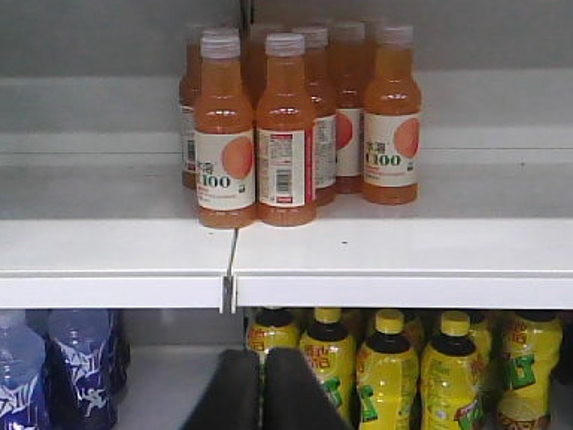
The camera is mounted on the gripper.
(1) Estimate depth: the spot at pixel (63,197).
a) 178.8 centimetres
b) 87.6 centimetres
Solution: b)
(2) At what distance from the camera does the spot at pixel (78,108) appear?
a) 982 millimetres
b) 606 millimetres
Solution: a)
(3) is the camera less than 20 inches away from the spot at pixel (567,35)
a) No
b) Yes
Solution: a)
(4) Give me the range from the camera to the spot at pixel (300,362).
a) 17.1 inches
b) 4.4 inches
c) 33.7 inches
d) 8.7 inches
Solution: b)
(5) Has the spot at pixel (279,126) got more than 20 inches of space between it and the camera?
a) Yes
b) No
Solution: a)
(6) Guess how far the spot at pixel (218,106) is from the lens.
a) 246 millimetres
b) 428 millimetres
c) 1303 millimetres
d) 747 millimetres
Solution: d)
